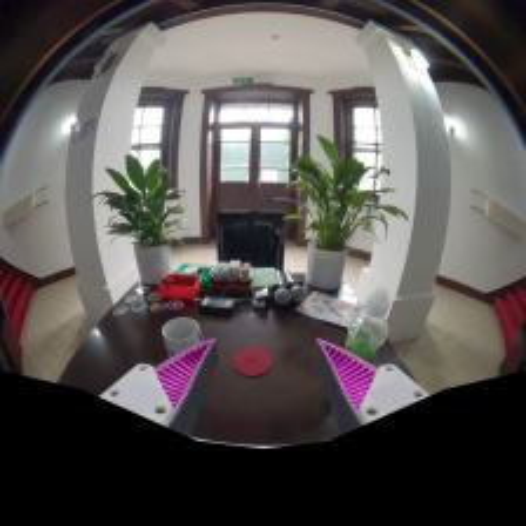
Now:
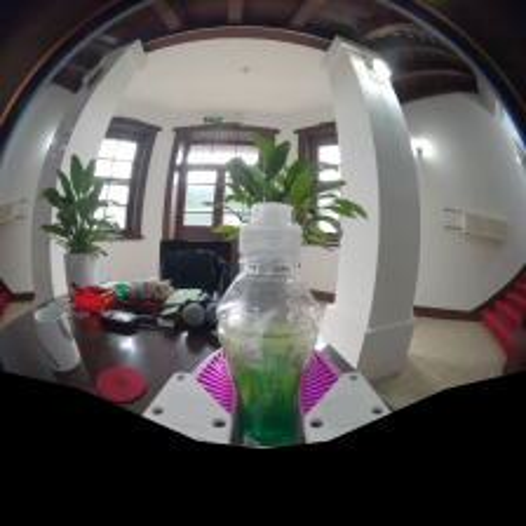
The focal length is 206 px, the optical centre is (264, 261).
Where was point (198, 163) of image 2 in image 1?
[231, 121]
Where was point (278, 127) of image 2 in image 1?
[312, 88]
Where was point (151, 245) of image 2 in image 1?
[189, 204]
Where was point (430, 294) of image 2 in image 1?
[453, 267]
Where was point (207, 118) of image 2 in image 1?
[237, 78]
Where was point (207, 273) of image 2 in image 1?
[267, 244]
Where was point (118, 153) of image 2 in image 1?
[145, 119]
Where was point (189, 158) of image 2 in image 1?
[220, 117]
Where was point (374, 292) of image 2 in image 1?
[405, 266]
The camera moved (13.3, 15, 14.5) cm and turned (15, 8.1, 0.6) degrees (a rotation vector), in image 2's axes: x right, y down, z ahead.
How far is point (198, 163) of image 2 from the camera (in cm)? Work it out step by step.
Same point in image 1: (231, 121)
Lens distortion: too large to triangulate
Depth ≈ 335.5 cm
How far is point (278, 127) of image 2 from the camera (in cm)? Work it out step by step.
Same point in image 1: (312, 88)
Lens distortion: too large to triangulate
Depth ≈ 313.6 cm
